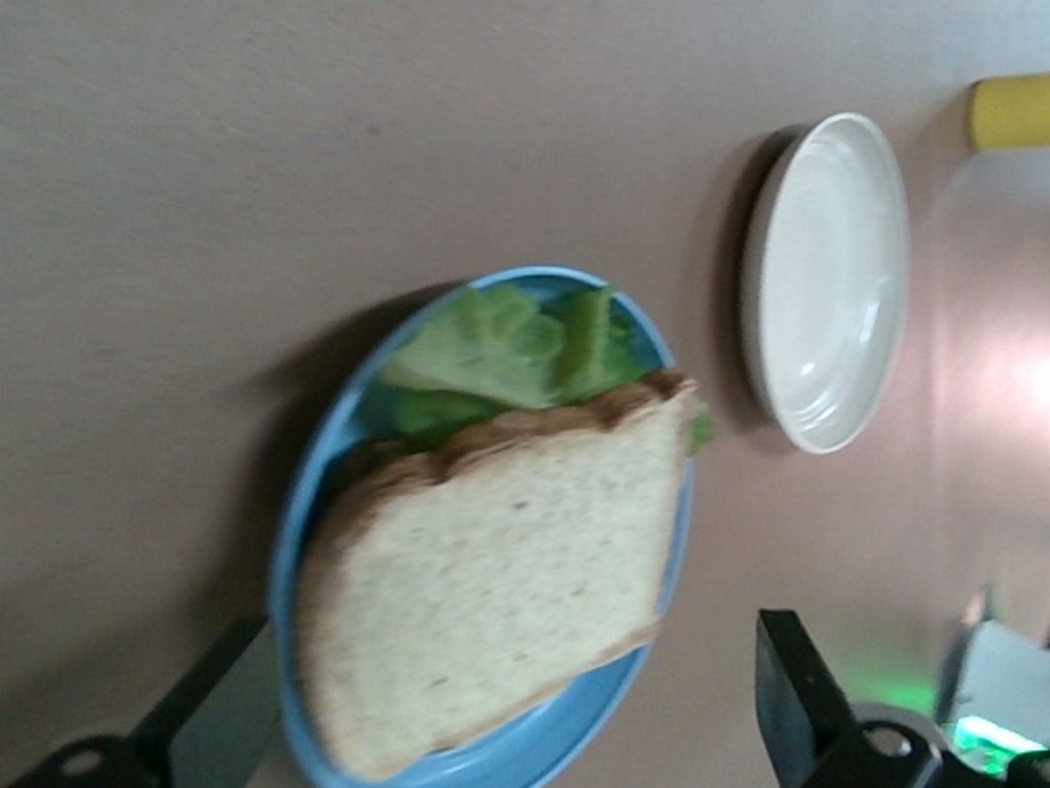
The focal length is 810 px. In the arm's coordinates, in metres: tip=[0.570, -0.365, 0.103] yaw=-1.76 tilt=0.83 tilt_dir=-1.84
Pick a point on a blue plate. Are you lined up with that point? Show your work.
Blue plate: at (486, 776)
Spot straight below the gripper: (288, 515)
Gap right in the picture ≈ 0.072 m
Gap up in the picture ≈ -0.127 m
Picture right, in the arm's axes = (cos(yaw), sin(yaw)) = (cos(-1.76), sin(-1.76)) = (-0.188, -0.982)
Picture up, in the arm's axes = (-sin(yaw), cos(yaw)) = (0.982, -0.188)
Move = gap right × picture right + gap up × picture up = 0.072 × (-0.188, -0.982) + (-0.127) × (0.982, -0.188) = (-0.138, -0.047) m
New position = tip + move = (0.570, -0.365) + (-0.138, -0.047) = (0.432, -0.412) m
Distance to move = √((-0.138)² + (-0.047)²) = 0.146 m
Lined up (within 0.02 m)? 0.146 ≥ 0.02, so no
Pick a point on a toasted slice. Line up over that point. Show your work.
Toasted slice: at (480, 572)
Spot straight below the gripper: (288, 515)
Gap right in the picture ≈ 0.050 m
Gap up in the picture ≈ -0.027 m
Picture right, in the arm's axes = (cos(yaw), sin(yaw)) = (cos(-1.76), sin(-1.76)) = (-0.188, -0.982)
Picture up, in the arm's axes = (-sin(yaw), cos(yaw)) = (0.982, -0.188)
Move = gap right × picture right + gap up × picture up = 0.050 × (-0.188, -0.982) + (-0.027) × (0.982, -0.188) = (-0.036, -0.044) m
New position = tip + move = (0.570, -0.365) + (-0.036, -0.044) = (0.534, -0.409) m
Distance to move = √((-0.036)² + (-0.044)²) = 0.057 m
Lined up before the move (within 0.02 m)? 0.057 ≥ 0.02, so no
